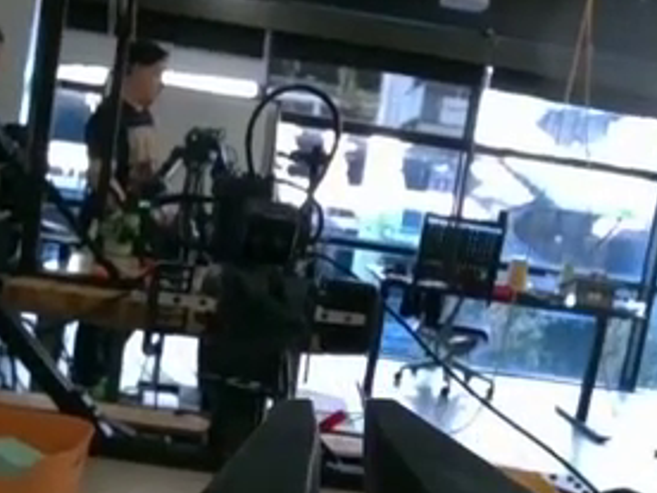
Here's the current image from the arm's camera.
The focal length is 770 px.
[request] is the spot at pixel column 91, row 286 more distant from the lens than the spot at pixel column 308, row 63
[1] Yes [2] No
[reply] [2] No
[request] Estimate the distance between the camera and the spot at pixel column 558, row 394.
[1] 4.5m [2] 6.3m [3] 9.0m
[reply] [1] 4.5m
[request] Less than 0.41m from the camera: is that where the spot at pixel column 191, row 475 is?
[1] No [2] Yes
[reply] [1] No
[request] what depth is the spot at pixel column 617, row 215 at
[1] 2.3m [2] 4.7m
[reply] [2] 4.7m
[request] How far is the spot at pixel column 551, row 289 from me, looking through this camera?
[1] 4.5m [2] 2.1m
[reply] [1] 4.5m
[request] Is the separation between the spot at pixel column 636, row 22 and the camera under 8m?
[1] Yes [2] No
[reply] [1] Yes
